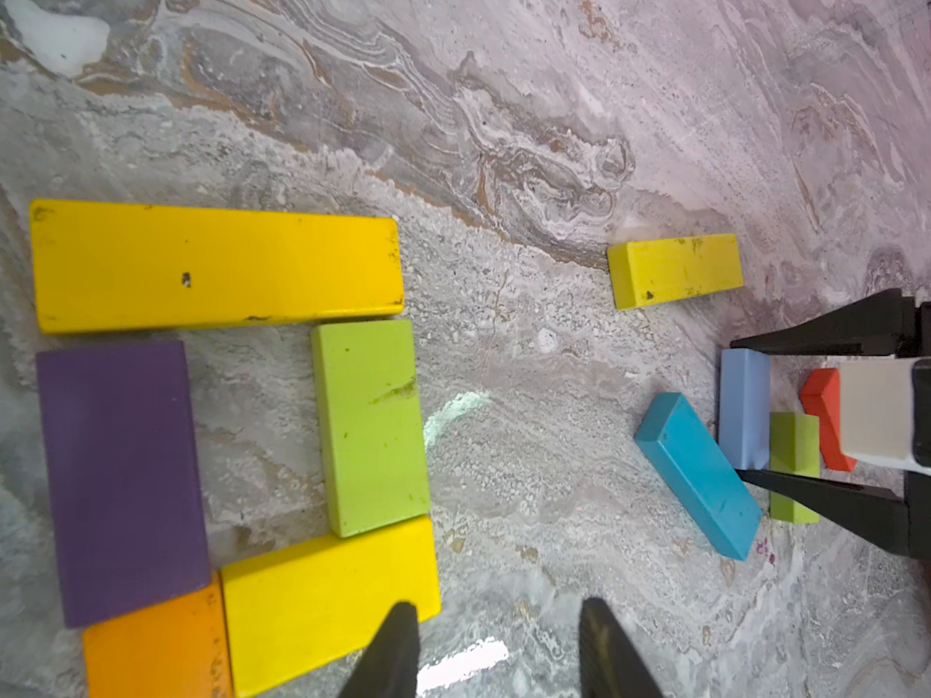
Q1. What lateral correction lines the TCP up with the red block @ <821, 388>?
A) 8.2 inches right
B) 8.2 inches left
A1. A

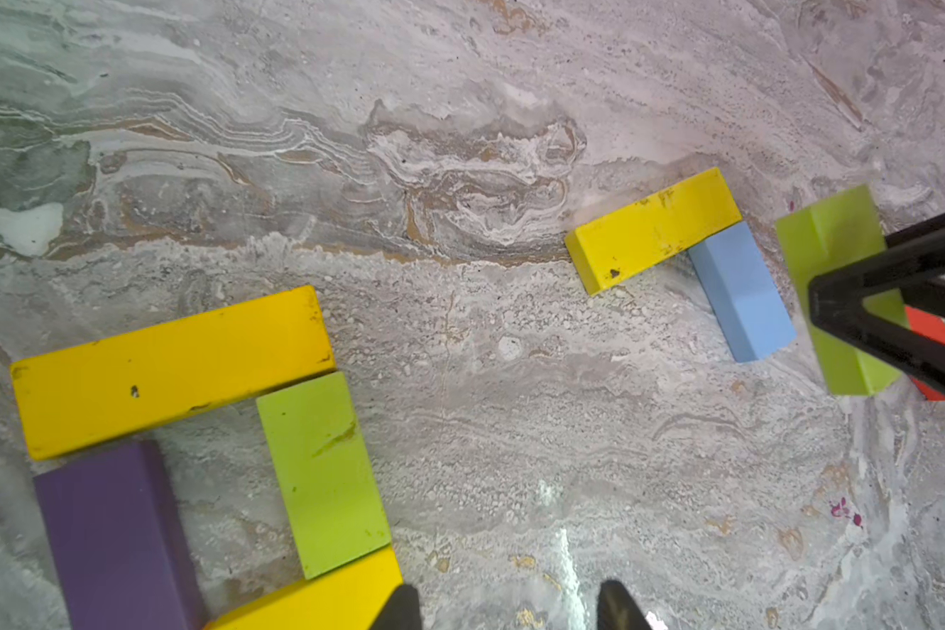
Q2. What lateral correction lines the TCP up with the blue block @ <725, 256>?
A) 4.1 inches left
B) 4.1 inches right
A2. B

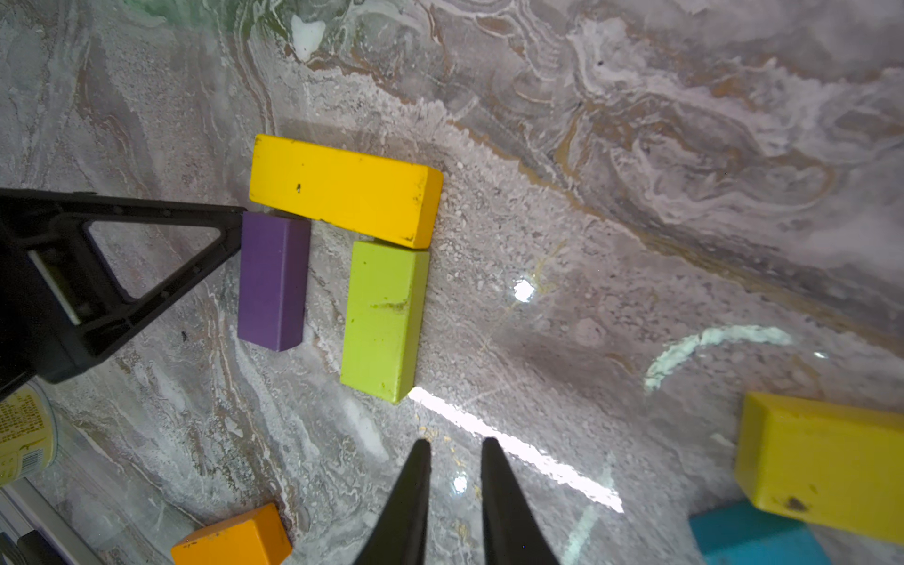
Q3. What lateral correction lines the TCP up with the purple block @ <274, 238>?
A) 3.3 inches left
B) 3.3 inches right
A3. A

